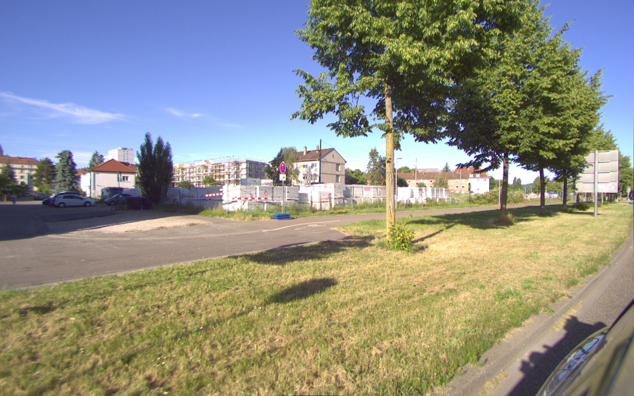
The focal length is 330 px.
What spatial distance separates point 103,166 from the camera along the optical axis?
241 ft

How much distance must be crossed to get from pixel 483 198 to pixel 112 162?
76311 millimetres

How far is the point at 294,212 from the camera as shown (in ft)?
65.0

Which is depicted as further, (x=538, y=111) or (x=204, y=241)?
(x=538, y=111)

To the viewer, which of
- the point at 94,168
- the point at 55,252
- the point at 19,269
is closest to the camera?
the point at 19,269

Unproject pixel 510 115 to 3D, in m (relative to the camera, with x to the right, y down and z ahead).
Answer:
(8.69, -3.32, 14.43)

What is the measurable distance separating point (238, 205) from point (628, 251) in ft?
55.5

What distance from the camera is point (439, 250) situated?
27.9ft

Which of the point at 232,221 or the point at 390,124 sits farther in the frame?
the point at 232,221

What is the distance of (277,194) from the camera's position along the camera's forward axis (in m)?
21.7

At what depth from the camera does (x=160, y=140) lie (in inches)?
1125

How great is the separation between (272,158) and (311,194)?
725 inches

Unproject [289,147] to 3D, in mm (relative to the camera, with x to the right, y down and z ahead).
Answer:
(-5008, -9925, 71669)

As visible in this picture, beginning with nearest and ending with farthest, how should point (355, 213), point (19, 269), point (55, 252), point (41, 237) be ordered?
1. point (19, 269)
2. point (55, 252)
3. point (41, 237)
4. point (355, 213)

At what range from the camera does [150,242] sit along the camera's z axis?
405 inches

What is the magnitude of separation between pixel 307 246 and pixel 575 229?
1117 cm

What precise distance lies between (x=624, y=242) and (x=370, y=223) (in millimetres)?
8398

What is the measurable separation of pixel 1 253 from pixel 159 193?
69.8 ft

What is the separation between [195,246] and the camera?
29.4ft

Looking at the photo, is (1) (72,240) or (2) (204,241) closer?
(2) (204,241)

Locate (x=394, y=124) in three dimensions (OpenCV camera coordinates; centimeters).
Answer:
(219, -181, 882)

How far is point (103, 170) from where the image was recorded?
73027 mm

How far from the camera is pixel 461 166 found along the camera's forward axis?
17438mm
